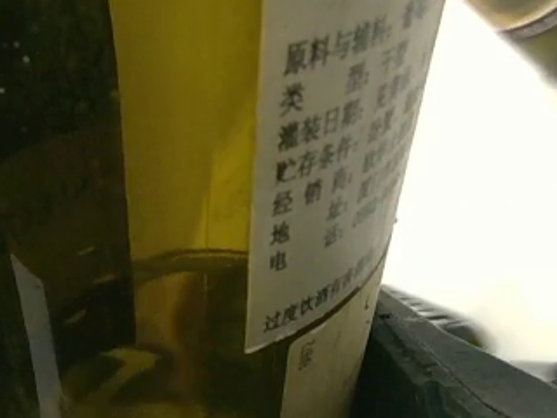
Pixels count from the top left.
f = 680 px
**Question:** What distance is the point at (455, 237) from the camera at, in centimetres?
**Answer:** 49 centimetres

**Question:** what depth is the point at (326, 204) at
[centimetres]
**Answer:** 7 centimetres

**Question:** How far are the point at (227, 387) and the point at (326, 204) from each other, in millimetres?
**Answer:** 23 millimetres

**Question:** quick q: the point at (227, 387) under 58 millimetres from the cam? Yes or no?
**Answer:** no

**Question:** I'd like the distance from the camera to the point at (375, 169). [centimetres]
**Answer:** 7 centimetres

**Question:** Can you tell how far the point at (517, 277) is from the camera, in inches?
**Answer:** 17 inches

